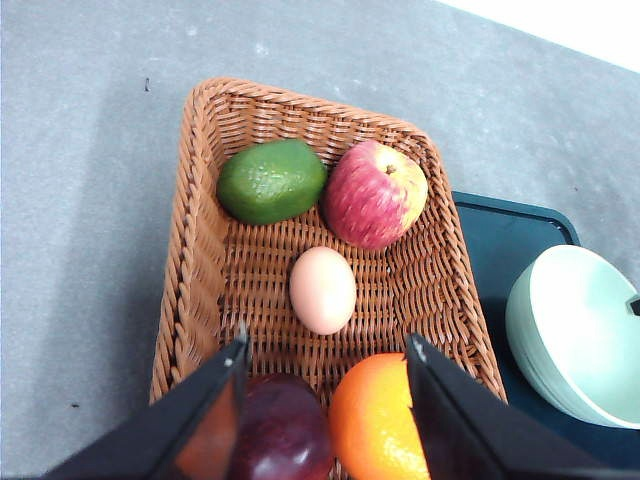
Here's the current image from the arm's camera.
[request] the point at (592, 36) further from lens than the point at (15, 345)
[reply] Yes.
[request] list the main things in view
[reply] basket, green fruit or veg, apple, egg, orange, dark purple-red fruit, pale bowl, dark tray
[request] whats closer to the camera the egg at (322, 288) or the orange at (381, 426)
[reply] The orange.
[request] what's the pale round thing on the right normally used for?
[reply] It looks like a bowl, which is used for holding or serving food.
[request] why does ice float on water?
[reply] Ice is less dense than liquid water because water expands when it freezes.
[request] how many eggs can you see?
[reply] just one
